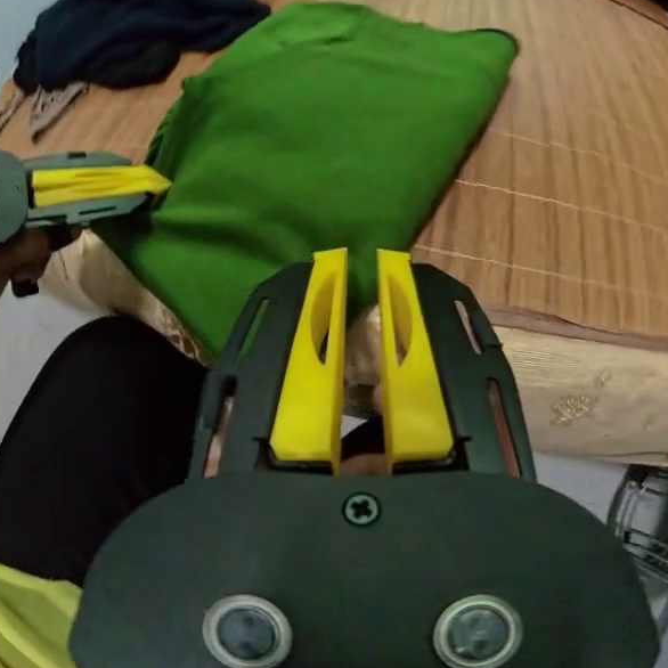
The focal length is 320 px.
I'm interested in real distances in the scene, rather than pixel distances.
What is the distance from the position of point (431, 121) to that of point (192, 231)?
0.214 m

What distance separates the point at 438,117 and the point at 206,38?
1.290ft

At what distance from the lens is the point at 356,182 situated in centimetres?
21.0

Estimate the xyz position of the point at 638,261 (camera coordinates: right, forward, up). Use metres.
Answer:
(0.264, 0.189, 0.049)

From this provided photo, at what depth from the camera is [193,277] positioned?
23.0 centimetres

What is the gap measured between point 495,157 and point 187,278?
28.2 centimetres

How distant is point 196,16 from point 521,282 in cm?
59.8

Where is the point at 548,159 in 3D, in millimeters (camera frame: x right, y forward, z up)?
(199, 218, 155)

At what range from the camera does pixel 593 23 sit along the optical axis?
0.224 m

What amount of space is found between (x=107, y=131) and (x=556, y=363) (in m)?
0.576

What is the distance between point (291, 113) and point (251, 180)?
68 millimetres

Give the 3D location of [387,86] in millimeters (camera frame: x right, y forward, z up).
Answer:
(41, 210, 207)

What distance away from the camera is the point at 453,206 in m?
0.228

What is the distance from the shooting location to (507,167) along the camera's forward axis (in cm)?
22.4

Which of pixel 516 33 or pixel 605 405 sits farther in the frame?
pixel 516 33

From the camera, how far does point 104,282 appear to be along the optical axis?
288 mm

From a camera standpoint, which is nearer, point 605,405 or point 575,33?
point 605,405

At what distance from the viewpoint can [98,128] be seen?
32.5 cm

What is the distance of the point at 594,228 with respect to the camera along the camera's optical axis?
0.659ft

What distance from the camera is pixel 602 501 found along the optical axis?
62.5 centimetres

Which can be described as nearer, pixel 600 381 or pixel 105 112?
pixel 600 381
